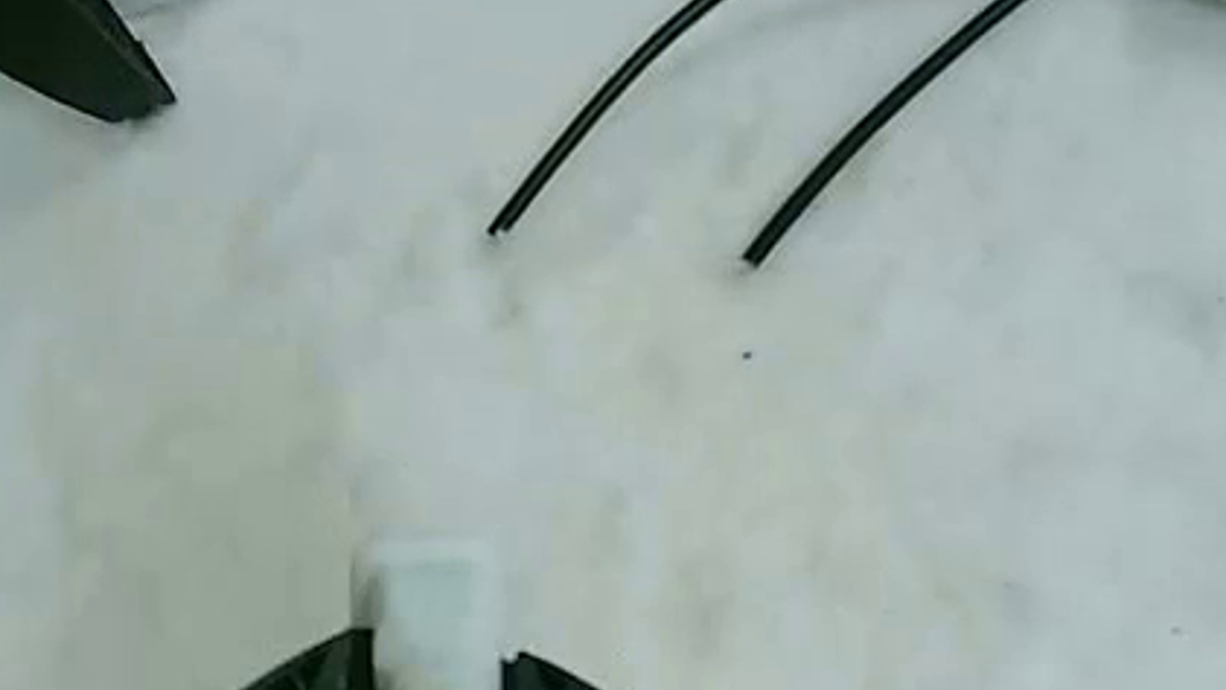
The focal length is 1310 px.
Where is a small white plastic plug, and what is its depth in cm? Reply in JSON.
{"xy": [423, 630], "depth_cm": 13.6}
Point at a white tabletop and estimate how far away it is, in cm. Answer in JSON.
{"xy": [1052, 586], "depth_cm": 19.1}
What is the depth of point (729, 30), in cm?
23.7
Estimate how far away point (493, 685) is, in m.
0.130
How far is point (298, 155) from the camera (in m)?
0.247
